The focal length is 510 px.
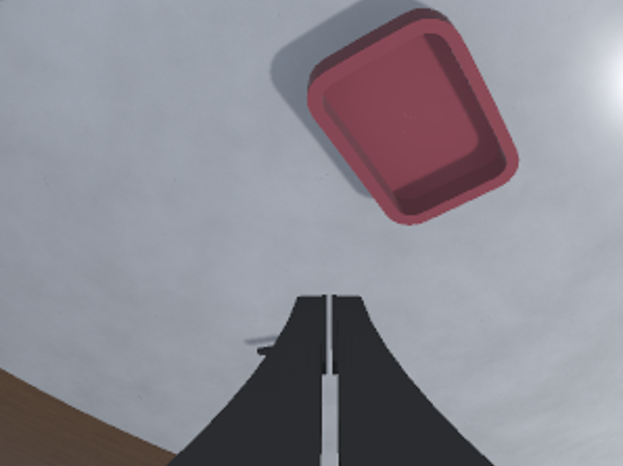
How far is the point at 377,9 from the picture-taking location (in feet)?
0.651

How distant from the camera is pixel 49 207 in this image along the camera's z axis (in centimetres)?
27.1

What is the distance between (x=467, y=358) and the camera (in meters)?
0.356

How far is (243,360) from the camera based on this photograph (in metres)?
0.361

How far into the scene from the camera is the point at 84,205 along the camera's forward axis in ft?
0.885

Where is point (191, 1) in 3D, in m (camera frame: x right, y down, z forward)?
(-0.052, -0.099, 0.197)

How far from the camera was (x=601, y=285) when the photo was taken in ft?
0.994

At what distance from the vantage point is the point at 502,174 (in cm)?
23.1

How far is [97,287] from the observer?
31.4 centimetres

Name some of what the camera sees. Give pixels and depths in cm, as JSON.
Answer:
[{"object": "tray", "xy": [412, 118], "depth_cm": 22.9}]

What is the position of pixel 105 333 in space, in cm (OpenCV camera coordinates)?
(-15.1, 7.2, 34.6)
